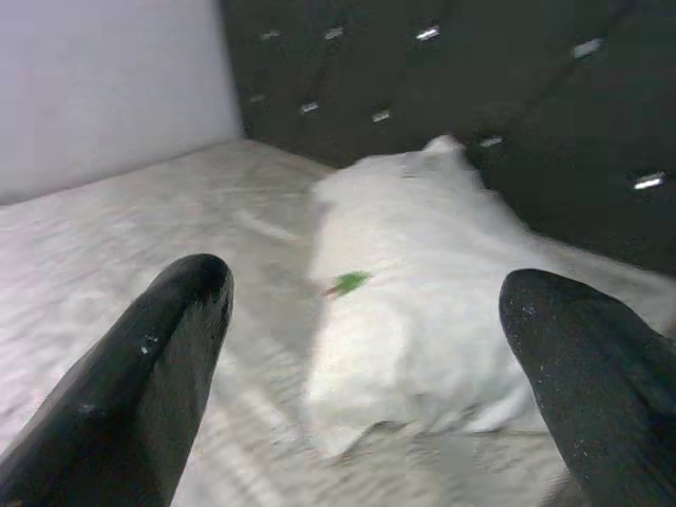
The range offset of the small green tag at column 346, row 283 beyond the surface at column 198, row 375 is 45.4 centimetres.
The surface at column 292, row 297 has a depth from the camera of 72.9 centimetres.
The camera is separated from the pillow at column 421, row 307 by 47.7 centimetres.
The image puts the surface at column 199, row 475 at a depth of 47.1 centimetres.
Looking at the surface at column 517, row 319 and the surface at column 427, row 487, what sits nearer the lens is the surface at column 517, row 319.
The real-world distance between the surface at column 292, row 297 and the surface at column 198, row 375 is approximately 65.0 centimetres.
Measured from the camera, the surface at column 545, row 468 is 45.3 centimetres away.
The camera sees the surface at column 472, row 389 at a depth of 45.5 centimetres.
